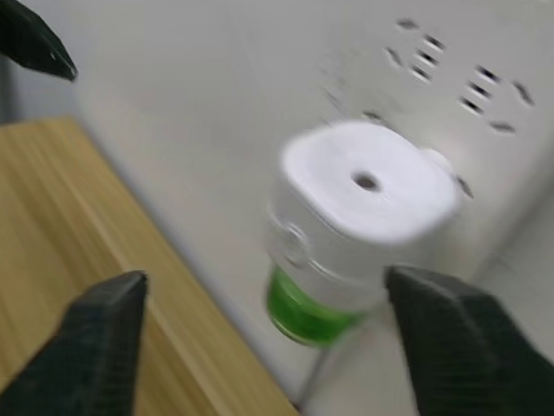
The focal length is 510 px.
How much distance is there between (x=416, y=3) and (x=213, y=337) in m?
0.308

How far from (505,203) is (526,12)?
6.3 cm

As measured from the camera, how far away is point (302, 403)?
0.389m

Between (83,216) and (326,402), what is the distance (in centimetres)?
29.8

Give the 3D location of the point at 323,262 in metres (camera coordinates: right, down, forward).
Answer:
(0.016, 0.019, 0.175)

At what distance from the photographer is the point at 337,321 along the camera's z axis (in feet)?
0.668

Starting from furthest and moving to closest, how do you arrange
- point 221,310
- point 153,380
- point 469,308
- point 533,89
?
point 221,310 > point 153,380 > point 533,89 > point 469,308

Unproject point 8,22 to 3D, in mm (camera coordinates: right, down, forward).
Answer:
(-129, -89, 232)

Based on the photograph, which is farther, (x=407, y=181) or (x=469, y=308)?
(x=407, y=181)

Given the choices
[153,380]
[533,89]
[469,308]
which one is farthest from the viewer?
[153,380]

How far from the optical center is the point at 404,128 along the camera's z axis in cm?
21.2

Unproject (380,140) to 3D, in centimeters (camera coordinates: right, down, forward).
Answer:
(4.0, -2.6, 20.4)

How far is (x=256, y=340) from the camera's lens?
420mm

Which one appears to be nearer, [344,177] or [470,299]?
[470,299]

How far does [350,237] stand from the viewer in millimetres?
164

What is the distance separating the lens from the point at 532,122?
0.568 feet

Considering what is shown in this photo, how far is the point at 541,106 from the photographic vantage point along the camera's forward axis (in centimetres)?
17.0

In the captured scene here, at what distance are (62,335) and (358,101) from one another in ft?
0.595

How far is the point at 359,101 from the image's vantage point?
227mm

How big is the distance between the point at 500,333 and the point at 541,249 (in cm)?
15.1

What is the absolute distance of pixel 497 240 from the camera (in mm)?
197

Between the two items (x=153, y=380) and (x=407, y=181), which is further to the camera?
(x=153, y=380)
